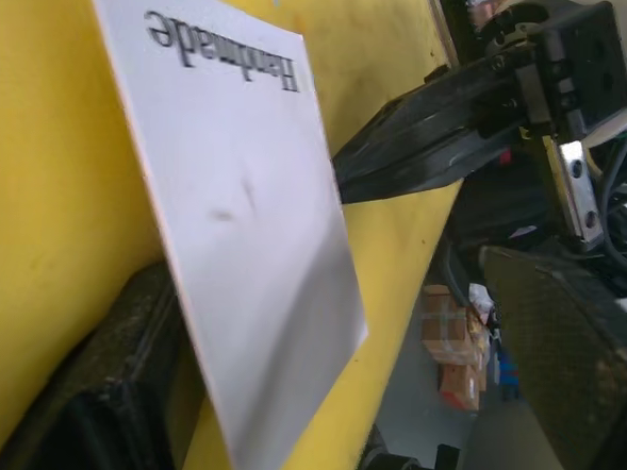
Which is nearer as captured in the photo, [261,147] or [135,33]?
[135,33]

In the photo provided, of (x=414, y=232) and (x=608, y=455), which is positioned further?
(x=414, y=232)

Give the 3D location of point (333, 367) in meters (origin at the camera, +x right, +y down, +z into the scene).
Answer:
(0.005, 0.031, 0.101)

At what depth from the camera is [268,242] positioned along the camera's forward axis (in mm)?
82

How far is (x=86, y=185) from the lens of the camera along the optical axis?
0.227 feet

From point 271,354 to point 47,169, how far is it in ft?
0.159

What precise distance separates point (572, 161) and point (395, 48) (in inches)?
4.63

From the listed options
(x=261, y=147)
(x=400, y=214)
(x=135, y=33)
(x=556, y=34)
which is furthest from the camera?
(x=400, y=214)

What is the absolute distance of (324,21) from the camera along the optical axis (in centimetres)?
15.0

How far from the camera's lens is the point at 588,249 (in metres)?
0.151

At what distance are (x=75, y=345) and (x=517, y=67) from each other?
13.5cm

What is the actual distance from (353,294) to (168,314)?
5.9cm

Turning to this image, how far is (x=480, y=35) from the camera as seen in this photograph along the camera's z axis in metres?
0.152

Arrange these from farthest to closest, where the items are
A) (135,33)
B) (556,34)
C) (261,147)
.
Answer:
(556,34)
(261,147)
(135,33)

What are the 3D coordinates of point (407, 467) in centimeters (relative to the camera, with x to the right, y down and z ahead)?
(6.5, 16.2, 29.6)

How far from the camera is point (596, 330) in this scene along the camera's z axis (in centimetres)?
6.3

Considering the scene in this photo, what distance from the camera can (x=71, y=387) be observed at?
5.7cm

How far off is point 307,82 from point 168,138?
0.055 meters

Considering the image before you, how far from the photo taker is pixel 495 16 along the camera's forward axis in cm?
15.3

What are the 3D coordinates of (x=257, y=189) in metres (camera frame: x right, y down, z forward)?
(-0.011, -0.009, 0.082)

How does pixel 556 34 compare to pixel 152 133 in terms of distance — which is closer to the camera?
pixel 152 133

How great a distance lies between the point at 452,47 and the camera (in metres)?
0.153

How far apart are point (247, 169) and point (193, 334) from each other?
33 millimetres
